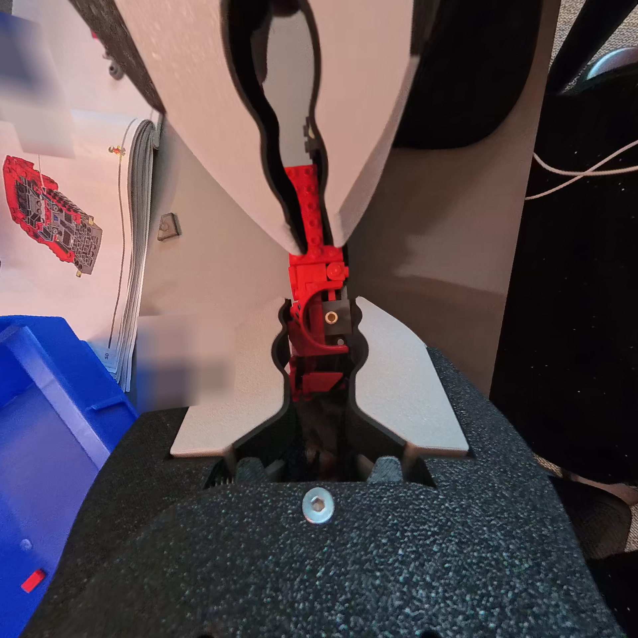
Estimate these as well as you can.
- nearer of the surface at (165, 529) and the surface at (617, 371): surface at (165, 529)
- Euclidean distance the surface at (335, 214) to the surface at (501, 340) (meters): 0.183
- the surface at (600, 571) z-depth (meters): 0.163
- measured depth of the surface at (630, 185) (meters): 0.164
